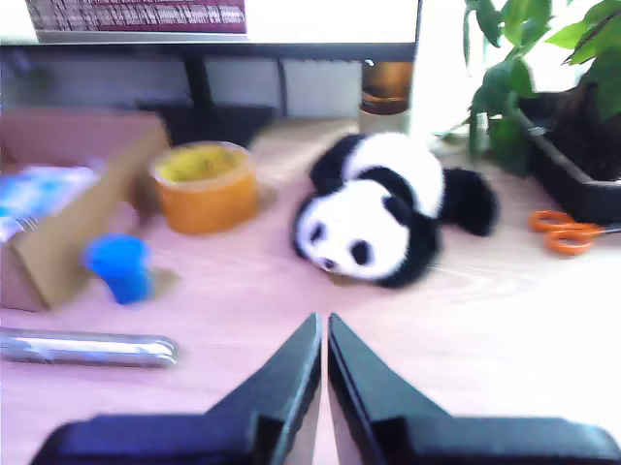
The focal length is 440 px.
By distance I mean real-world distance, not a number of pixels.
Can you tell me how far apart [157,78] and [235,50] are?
0.736ft

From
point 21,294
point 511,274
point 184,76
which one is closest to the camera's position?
point 21,294

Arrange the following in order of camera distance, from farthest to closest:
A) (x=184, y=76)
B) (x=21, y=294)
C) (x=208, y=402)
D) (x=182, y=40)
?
1. (x=184, y=76)
2. (x=182, y=40)
3. (x=21, y=294)
4. (x=208, y=402)

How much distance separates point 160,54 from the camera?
464mm

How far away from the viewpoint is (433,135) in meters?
0.55

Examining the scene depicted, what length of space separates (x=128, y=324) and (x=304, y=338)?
0.774ft

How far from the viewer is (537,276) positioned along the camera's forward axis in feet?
1.10

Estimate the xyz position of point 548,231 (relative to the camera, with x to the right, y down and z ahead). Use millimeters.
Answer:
(195, -1, 373)

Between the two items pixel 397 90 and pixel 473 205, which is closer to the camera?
pixel 473 205

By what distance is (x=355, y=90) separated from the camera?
1.936 feet

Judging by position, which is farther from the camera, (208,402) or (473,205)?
(473,205)

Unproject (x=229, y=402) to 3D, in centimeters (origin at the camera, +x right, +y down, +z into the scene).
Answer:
(-1.6, 3.2, 8.2)

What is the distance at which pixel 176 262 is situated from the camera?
0.36 metres

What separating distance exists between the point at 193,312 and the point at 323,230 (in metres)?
0.11

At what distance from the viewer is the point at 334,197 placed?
0.32 m

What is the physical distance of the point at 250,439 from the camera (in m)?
0.05

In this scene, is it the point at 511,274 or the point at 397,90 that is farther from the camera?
the point at 397,90

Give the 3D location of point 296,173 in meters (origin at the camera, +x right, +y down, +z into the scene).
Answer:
(-0.022, -0.064, 0.480)

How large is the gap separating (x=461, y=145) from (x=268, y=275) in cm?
30.5

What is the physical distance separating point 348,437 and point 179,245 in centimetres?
31.4

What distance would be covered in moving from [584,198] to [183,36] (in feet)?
1.32

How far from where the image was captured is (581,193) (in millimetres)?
368

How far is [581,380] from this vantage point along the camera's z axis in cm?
26.1
